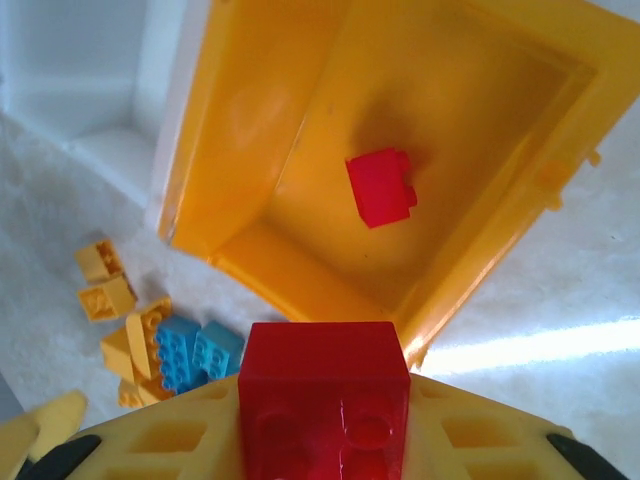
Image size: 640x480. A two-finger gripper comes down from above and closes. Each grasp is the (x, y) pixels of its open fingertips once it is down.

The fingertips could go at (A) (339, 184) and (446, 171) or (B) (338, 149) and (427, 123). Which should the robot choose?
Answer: A

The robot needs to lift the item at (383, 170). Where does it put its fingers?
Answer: [[347, 188], [436, 173]]

